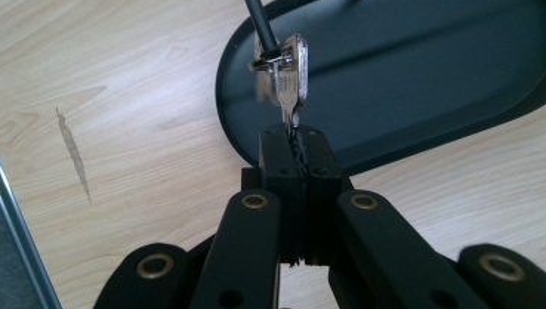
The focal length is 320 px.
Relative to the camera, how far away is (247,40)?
281 mm

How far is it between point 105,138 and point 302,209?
10.40 inches

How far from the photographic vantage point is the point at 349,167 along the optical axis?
0.953 feet

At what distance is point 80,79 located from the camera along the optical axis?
286 mm

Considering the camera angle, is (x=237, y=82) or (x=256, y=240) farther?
(x=237, y=82)

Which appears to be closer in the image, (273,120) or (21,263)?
(273,120)

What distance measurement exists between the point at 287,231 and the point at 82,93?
28.2 cm

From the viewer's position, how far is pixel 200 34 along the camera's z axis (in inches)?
11.06

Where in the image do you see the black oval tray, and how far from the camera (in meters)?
[462, 80], 0.280 meters

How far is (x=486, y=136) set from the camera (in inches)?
11.35

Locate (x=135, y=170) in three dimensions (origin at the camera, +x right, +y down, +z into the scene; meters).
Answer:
(-0.129, 0.015, 0.295)

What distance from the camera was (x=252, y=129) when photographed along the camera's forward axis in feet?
0.95

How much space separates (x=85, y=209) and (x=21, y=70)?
14.4 cm

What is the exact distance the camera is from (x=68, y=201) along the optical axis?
30.0 centimetres

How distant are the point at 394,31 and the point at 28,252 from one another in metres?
1.23

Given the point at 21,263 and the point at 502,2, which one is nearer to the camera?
the point at 502,2

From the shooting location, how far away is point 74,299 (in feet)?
1.02

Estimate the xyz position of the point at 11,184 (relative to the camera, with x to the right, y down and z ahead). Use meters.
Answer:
(-0.255, 0.029, 0.299)

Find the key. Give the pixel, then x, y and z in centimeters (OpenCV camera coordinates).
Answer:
[284,73], at (0.4, -3.0, 12.0)
